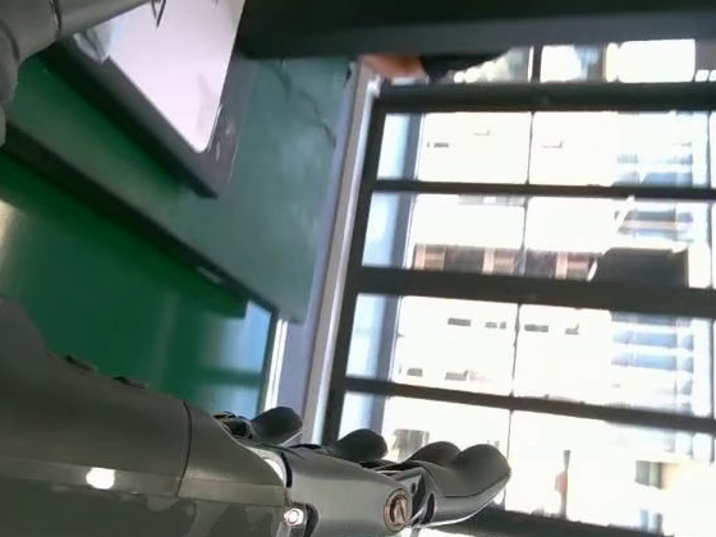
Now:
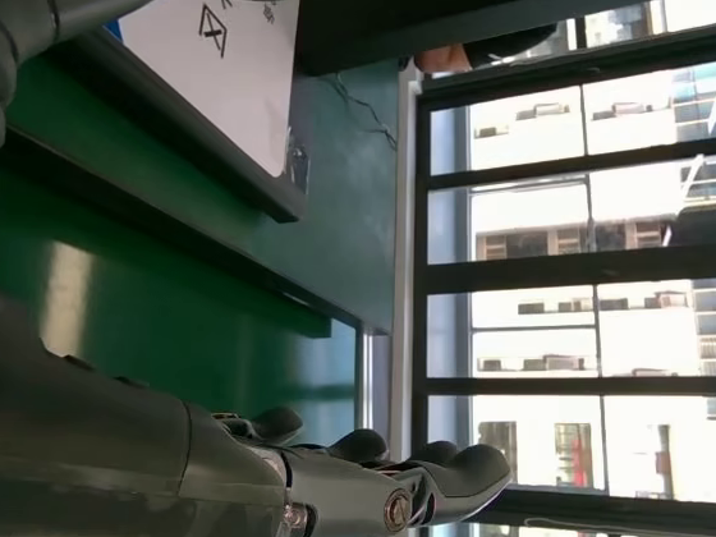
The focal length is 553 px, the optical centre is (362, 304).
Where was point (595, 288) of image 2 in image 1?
[519, 308]
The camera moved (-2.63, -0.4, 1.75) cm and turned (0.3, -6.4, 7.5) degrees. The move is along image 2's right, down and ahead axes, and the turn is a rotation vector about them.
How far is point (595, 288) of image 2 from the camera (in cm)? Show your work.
Match in image 1: (519, 308)
Lens distortion: small
With the camera's turn undone = (519, 308) rotated by (-0.3, 6.4, -7.5) degrees = (587, 286)
Parallax in x = 587 - 595 = -8 px, too small to triangulate
Estimated depth: about 241.0 cm
